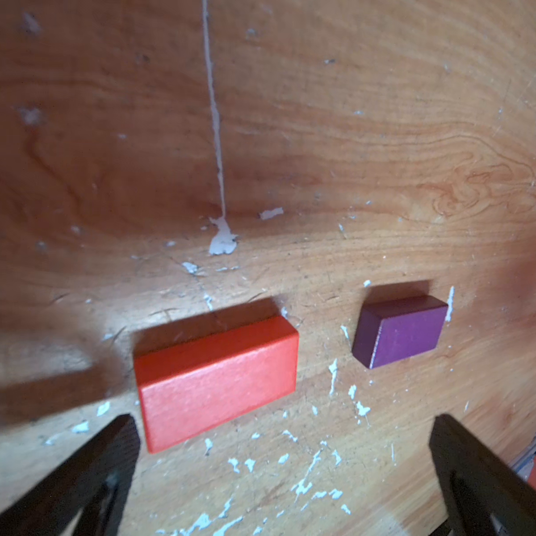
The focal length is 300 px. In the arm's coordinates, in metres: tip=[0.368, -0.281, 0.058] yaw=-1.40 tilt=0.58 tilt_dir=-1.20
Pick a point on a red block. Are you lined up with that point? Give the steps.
Red block: pixel (215, 383)
Going straight down, the gripper lands at: (248, 382)
Error right in the image ~ -0.012 m
Error up in the image ~ 0.005 m
Image right, in the arm's axes = (cos(yaw), sin(yaw)) = (cos(-1.40), sin(-1.40)) = (0.170, -0.985)
Image up, in the arm's axes = (-sin(yaw), cos(yaw)) = (0.985, 0.170)
Move = error right * image right + error up * image up = -0.012 * (0.170, -0.985) + 0.005 * (0.985, 0.170) = (0.003, 0.013) m
Goal = tip + move = (0.368, -0.281) + (0.003, 0.013) = (0.371, -0.268) m
Length of the move = sqrt(0.003**2 + 0.013**2) = 0.013 m
Lined up (within 0.02 m)? 0.013 < 0.02, so yes
